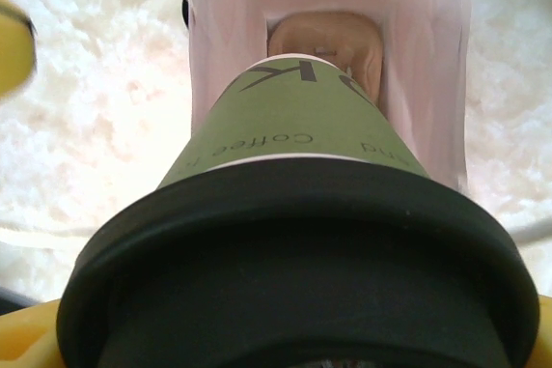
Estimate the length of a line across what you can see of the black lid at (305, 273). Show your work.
Real span ≈ 6.7 cm
Endpoints: (73, 273), (527, 273)
Span in pixels = 527 - 73 = 454 px
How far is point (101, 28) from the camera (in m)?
0.415
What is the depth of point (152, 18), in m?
0.411
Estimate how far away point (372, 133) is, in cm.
7.9
